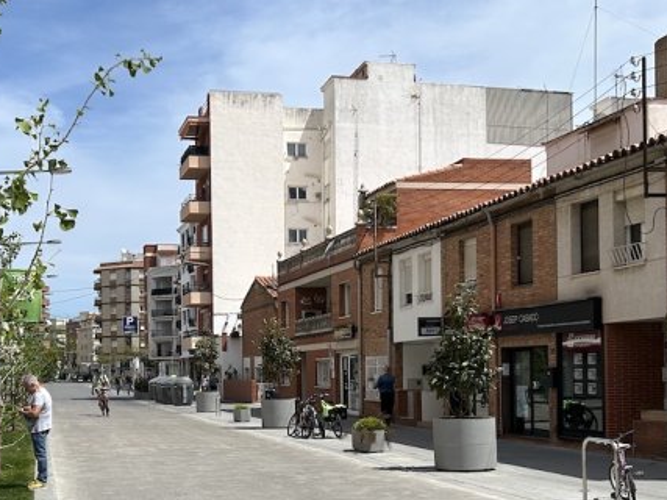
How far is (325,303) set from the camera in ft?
156

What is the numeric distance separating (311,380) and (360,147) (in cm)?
2200

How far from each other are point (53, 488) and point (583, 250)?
43.0 ft

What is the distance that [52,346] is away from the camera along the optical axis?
32.3 meters

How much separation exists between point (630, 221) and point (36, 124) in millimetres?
18046

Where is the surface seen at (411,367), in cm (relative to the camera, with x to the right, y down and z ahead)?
(251, 383, 3394)

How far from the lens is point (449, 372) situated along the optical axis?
61.3 ft

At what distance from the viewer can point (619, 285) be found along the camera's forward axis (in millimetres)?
21272

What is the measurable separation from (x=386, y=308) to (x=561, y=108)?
35.1 m

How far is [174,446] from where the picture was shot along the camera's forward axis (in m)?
24.6

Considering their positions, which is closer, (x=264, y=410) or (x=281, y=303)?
(x=264, y=410)

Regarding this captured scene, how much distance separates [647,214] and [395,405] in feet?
49.1

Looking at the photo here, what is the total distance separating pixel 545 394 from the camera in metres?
24.7

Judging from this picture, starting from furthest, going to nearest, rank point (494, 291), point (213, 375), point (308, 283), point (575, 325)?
point (213, 375)
point (308, 283)
point (494, 291)
point (575, 325)

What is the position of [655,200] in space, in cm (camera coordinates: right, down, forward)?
(599, -90, 2022)

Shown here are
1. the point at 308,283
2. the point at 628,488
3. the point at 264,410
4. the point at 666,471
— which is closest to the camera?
the point at 628,488

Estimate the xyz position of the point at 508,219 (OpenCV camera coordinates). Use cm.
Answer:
(430, -74, 2640)

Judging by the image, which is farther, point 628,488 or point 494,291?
point 494,291

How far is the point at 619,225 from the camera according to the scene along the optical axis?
21.7 meters

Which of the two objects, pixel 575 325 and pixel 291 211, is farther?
pixel 291 211

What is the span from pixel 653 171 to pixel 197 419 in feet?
77.9

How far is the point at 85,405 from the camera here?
2213 inches

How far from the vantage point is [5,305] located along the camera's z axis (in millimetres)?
5137
